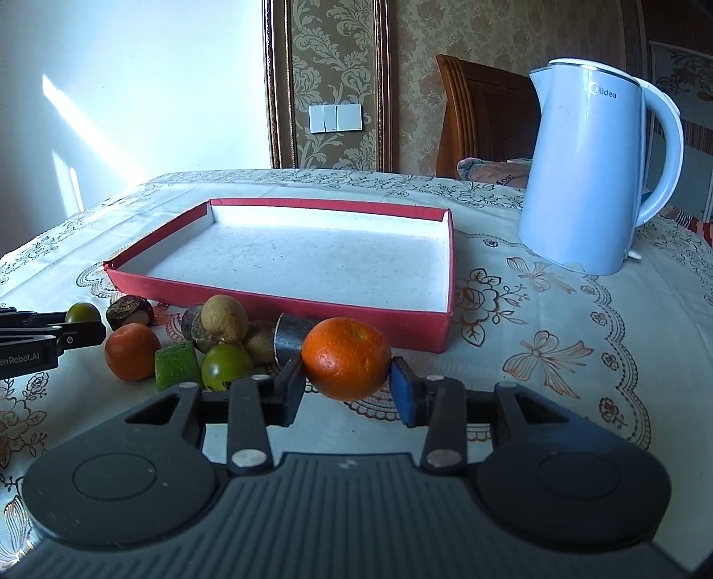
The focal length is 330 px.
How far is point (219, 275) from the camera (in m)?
0.316
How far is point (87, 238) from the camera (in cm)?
44.2
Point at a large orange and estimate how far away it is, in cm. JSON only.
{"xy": [345, 354], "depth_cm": 13.1}
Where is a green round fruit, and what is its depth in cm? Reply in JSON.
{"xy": [80, 312], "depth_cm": 19.7}
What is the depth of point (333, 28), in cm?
82.0
